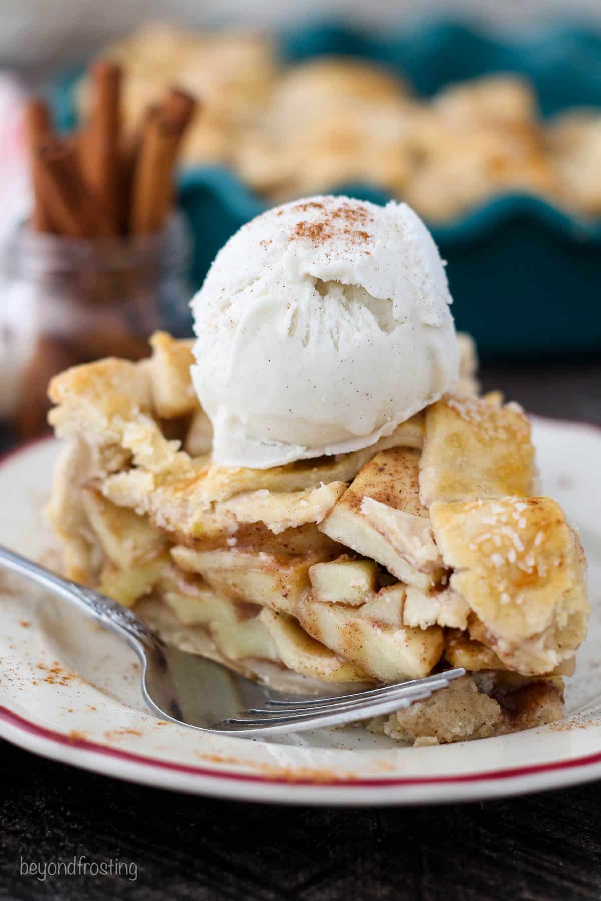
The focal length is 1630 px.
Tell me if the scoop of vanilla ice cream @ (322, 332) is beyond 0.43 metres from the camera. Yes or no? no
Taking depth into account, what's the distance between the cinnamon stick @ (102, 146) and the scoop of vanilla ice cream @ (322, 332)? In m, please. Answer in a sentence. The distance is about 0.192 metres.
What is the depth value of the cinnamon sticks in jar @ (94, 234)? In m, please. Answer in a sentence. It's about 0.512 metres away.
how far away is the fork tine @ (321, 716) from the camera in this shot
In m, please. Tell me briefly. 0.323 metres.
